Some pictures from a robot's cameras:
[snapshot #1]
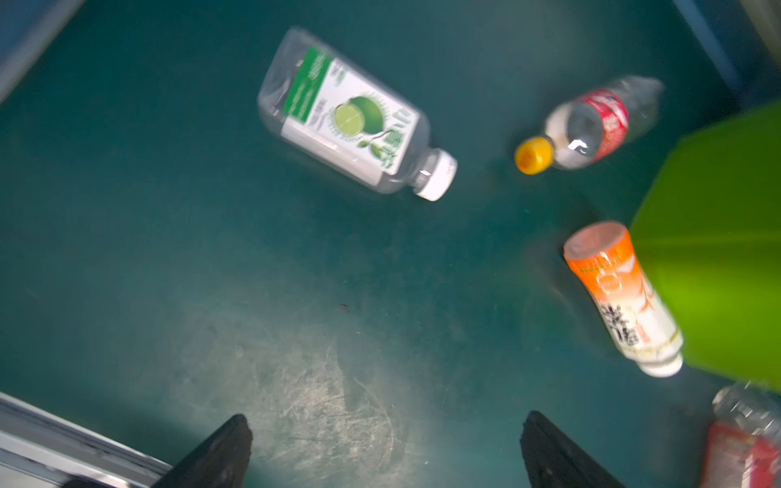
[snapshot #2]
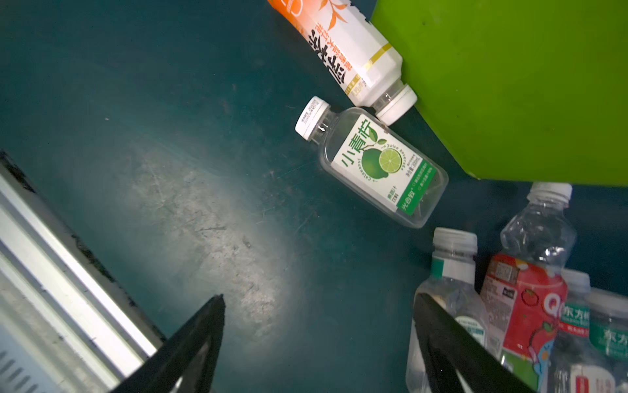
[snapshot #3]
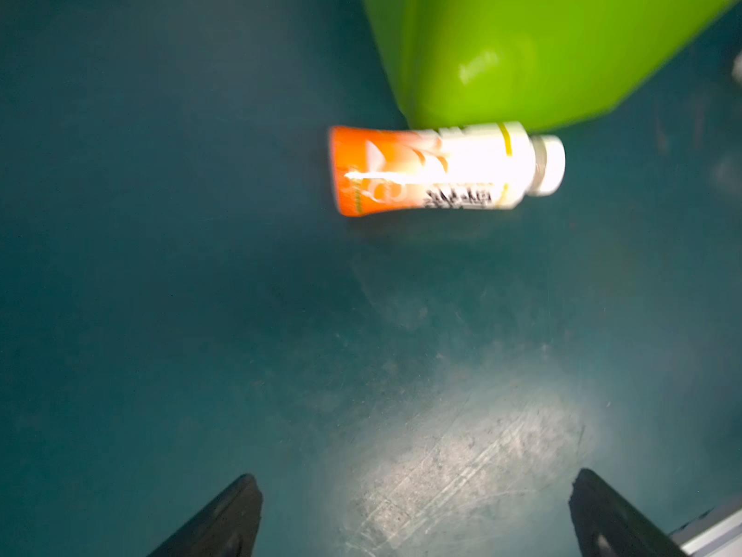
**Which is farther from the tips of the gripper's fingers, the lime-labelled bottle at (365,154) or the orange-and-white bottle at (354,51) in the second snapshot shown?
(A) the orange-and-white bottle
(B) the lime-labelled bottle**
(A)

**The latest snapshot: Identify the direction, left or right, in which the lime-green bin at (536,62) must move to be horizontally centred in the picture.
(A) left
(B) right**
(A)

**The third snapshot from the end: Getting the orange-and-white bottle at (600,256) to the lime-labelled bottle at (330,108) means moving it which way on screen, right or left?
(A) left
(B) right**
(A)

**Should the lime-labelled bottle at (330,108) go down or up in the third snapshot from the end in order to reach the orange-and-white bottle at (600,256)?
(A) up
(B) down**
(B)

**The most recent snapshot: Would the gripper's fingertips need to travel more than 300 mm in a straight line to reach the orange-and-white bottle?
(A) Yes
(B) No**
(B)

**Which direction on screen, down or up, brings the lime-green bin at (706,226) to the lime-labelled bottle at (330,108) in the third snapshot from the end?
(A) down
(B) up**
(B)

